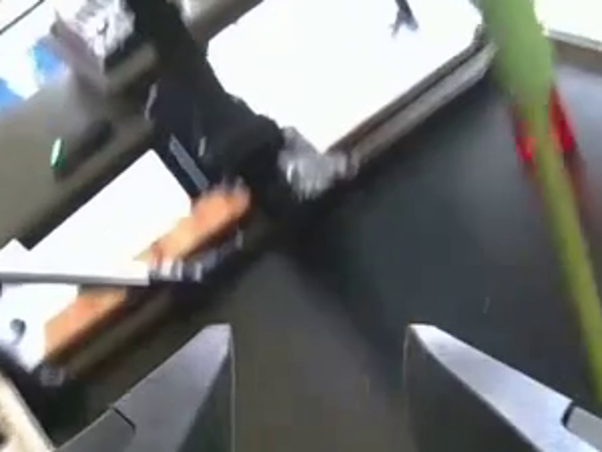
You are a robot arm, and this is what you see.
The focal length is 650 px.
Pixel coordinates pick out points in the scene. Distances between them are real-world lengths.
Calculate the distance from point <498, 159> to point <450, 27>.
Roughly 293 mm
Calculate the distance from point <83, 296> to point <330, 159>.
Roughly 383 mm
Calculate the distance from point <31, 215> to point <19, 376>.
Roughly 363 mm
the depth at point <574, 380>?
Roughly 476 mm
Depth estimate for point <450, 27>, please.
Roughly 897 mm
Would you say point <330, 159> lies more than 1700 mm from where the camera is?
No
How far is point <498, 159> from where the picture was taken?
Roughly 683 mm
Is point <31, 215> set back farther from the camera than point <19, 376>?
Yes
